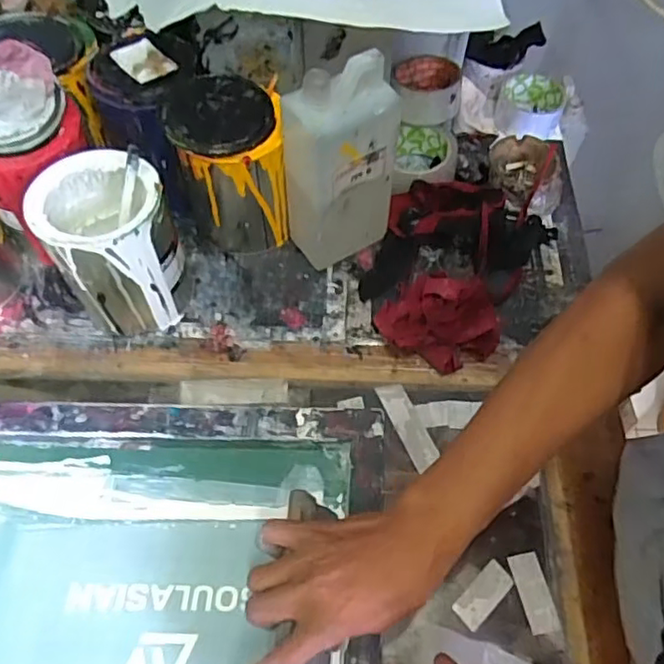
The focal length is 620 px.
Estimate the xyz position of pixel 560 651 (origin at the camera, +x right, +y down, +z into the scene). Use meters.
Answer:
(0.183, 0.255, 0.482)

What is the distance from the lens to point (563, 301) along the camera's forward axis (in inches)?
25.41

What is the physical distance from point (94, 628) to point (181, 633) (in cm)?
6.7

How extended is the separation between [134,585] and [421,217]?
439 millimetres

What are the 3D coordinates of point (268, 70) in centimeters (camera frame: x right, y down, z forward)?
(-5.8, -24.9, 59.1)

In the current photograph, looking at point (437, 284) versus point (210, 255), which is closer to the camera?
point (437, 284)

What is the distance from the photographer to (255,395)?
60.3 centimetres

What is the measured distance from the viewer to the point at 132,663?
0.484 metres

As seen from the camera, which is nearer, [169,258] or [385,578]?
[385,578]

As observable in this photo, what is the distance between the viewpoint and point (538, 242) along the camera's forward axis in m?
0.686

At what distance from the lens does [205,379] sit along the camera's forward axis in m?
0.610

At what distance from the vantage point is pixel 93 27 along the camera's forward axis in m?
0.642

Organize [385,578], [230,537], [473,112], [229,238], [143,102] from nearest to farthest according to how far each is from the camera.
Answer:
[385,578] < [230,537] < [143,102] < [229,238] < [473,112]

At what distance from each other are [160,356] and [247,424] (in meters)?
0.131

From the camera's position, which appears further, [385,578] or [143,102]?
[143,102]

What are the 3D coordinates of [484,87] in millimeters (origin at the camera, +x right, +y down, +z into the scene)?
(204, -325, 801)

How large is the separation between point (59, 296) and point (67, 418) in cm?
15.4

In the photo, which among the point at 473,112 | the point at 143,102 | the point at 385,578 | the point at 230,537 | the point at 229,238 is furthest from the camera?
the point at 473,112

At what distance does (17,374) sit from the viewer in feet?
2.004

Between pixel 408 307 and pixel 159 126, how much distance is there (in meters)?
0.294

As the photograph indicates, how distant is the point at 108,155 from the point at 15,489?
298 mm

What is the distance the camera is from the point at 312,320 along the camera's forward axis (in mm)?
636

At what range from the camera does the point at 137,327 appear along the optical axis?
630 mm
